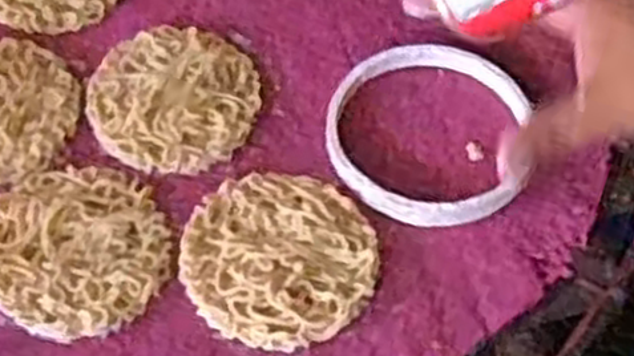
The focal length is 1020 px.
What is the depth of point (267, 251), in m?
0.402
